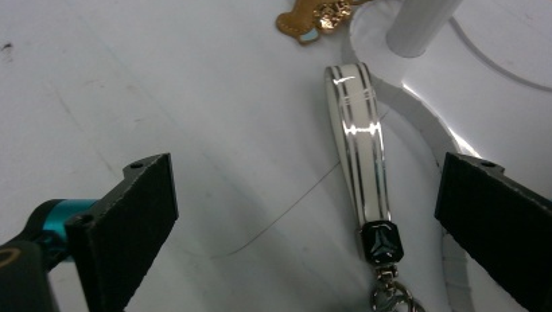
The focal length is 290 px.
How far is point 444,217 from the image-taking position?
90mm

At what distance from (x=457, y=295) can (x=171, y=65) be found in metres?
0.168

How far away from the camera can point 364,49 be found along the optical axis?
0.142 metres

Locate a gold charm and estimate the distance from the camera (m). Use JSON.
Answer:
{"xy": [319, 14], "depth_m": 0.152}

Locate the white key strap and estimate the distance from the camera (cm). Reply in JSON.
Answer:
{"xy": [360, 148], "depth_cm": 12.4}

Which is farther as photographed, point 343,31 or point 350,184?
point 343,31

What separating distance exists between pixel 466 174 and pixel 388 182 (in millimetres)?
55

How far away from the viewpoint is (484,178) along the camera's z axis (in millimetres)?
75

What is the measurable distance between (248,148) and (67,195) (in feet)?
0.279

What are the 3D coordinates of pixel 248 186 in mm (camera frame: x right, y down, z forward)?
(-13, 14, 134)

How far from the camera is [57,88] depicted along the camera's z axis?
149 millimetres

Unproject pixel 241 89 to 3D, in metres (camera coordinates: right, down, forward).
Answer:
(-0.018, -0.034, 0.149)

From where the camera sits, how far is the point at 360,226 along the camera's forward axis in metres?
0.125

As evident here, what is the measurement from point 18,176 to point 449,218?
179mm

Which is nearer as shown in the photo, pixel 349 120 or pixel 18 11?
pixel 349 120

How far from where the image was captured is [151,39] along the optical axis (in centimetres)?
15.8

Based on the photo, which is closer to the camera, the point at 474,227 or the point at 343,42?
the point at 474,227

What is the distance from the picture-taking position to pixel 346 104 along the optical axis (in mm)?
126

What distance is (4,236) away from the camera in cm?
12.6
